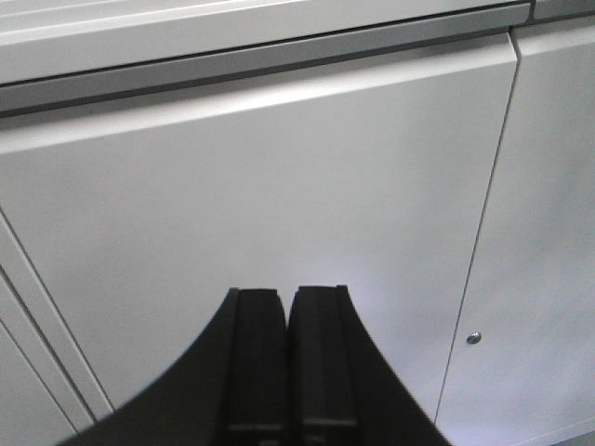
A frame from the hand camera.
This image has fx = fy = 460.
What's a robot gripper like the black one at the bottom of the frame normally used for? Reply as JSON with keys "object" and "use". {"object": "robot gripper", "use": "grasping and moving objects"}
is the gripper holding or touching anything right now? Nothing that I can see
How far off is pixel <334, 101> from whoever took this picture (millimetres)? 358 millimetres.
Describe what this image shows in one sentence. Black gripper fingers point toward plain light grey panels with a darker grey strip above them and a small round metallic fitting at the lower right.
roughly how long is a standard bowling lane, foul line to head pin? About 60 feet (18 m)
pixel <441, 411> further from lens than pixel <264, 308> Yes.
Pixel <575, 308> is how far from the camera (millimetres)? 632 millimetres.
